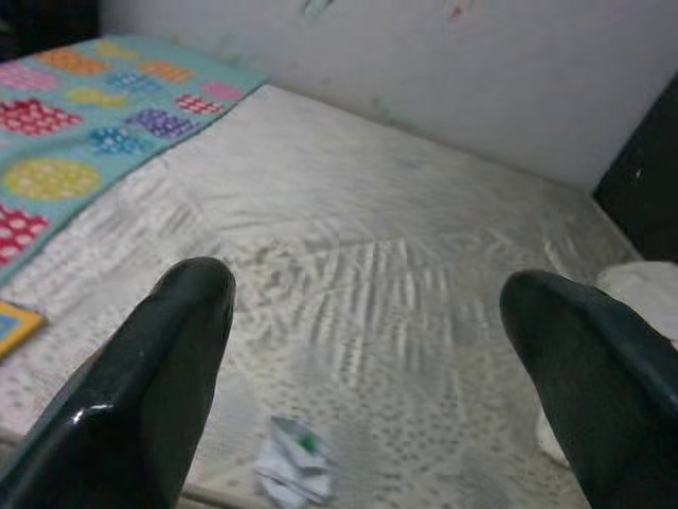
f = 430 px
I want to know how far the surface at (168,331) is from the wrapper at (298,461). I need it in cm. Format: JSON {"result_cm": 41.8}
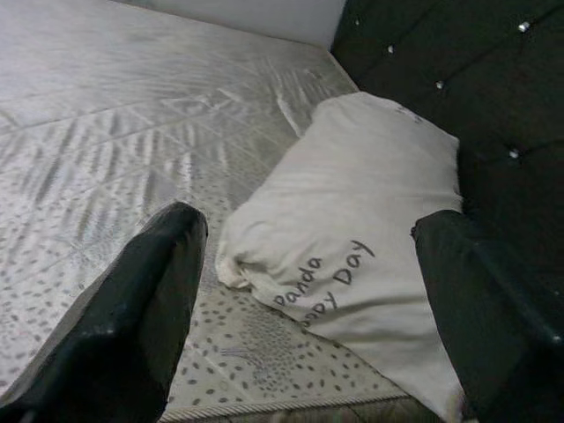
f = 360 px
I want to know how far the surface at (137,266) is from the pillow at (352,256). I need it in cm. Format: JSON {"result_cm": 40.3}
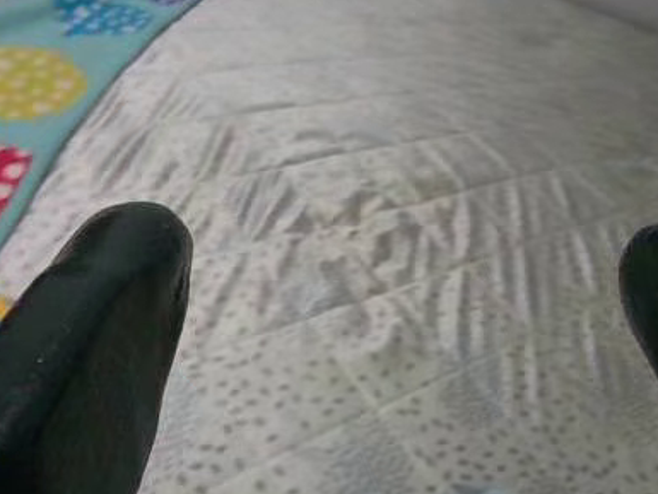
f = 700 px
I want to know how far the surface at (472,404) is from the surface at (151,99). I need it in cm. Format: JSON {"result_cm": 46.7}
